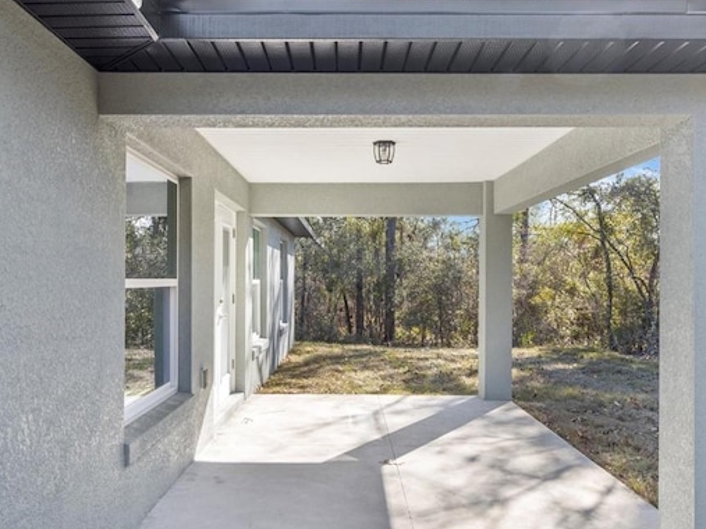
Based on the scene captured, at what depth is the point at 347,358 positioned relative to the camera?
12333 mm

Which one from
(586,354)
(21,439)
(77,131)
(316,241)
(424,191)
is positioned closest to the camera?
(21,439)

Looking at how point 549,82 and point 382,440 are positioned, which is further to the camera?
point 382,440

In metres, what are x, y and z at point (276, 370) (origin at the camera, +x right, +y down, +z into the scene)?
(-1.47, 2.04, 10.47)

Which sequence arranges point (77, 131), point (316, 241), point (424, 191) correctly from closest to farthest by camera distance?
1. point (77, 131)
2. point (424, 191)
3. point (316, 241)

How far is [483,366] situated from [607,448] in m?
2.28

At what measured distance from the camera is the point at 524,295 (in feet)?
49.5

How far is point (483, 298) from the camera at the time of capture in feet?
25.4

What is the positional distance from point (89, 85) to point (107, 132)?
31cm

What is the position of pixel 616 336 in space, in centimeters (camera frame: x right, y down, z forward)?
(630, 172, 1343)

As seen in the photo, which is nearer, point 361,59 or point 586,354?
point 361,59

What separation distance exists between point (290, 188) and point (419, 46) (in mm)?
5111

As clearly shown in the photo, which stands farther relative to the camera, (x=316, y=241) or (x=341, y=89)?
(x=316, y=241)

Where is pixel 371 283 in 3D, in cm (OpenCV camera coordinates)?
(53, 56, 1627)

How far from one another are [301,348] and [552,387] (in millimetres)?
6890

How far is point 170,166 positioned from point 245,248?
10.9 feet

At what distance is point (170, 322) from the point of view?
4.51m

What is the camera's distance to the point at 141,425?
12.1ft

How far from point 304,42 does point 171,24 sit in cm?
63

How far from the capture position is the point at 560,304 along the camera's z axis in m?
14.7

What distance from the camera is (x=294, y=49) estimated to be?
2.80 metres

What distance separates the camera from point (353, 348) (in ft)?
46.6

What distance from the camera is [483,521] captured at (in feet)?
12.4
